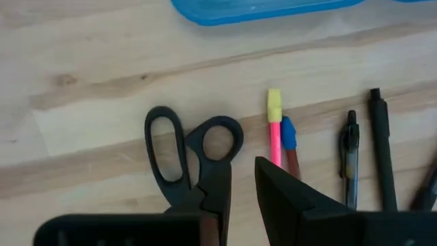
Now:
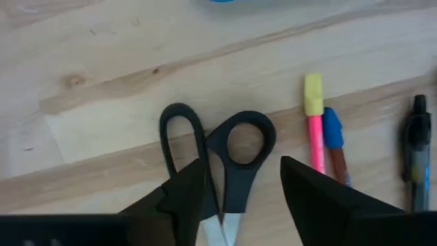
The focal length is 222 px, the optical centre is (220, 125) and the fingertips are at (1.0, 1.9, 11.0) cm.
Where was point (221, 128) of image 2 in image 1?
[199, 130]
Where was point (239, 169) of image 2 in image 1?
[212, 165]
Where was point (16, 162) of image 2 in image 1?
out of view
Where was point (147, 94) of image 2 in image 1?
[134, 97]
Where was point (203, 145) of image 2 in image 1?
[182, 143]
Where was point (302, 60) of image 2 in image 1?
[266, 77]
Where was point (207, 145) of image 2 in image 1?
[186, 144]
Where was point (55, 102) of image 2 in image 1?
[45, 98]
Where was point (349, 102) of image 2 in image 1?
[301, 113]
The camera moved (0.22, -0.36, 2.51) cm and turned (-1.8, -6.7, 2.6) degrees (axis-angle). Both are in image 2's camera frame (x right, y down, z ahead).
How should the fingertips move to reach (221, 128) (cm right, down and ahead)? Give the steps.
Same point in image 1: (199, 130)
Lens distortion: small
Without the rotation = (199, 130) rotated by (1.8, 6.7, -2.6) degrees = (225, 123)
Shift in y = 123 - 128 = -5 px, too small to triangulate
Depth ~ 12.9 cm
Right of the camera = (x - centre x) * depth / focal length = (221 - 220) * 12.9 / 222 = 0.1 cm
Down from the camera = (y - centre y) * depth / focal length = (128 - 125) * 12.9 / 222 = 0.2 cm
From the fingertips = (right, down, depth) - fingertips = (0.1, 0.2, 12.9) - (1.0, 1.9, 11.0) = (-0.9, -1.7, 1.9) cm
Between the fingers? no
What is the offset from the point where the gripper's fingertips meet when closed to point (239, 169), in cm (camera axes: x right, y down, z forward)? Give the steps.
Same point in image 1: (212, 165)
Lens distortion: small, but the shift is too small to rely on once the turn is undone
Depth ~ 13.3 cm
Right of the camera = (x - centre x) * depth / focal length = (239 - 220) * 13.3 / 222 = 1.1 cm
Down from the camera = (y - centre y) * depth / focal length = (169 - 125) * 13.3 / 222 = 2.6 cm
From the fingertips = (right, down, depth) - fingertips = (1.1, 2.6, 13.3) - (1.0, 1.9, 11.0) = (0.1, 0.7, 2.3) cm
Between the fingers? no
